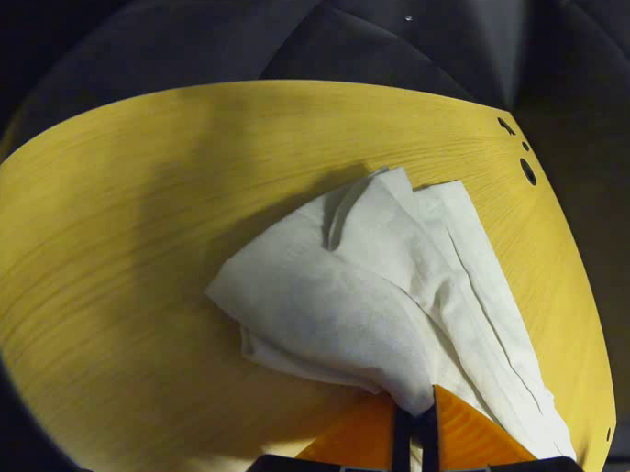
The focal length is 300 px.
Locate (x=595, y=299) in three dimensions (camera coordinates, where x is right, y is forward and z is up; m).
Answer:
(0.597, 0.405, -0.150)

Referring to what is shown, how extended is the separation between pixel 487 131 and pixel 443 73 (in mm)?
223

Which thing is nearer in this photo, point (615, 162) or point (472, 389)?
point (472, 389)

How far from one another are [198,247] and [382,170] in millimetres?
101

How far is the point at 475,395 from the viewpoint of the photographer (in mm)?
134

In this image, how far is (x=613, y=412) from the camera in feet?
1.08

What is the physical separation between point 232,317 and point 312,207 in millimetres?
59

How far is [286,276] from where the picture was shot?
4.27 inches

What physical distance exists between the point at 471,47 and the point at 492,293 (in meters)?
0.49

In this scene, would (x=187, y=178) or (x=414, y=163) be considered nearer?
(x=187, y=178)

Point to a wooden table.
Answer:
[107,248]

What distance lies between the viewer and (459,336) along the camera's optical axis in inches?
5.65

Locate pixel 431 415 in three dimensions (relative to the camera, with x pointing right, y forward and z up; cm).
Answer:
(3.9, 8.7, -8.0)

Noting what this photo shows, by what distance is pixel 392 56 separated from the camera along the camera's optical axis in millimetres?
417

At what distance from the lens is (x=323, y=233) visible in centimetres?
12.3

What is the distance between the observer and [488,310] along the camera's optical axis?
0.17 meters

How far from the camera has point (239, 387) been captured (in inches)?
3.57

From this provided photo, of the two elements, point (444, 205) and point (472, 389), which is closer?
point (472, 389)
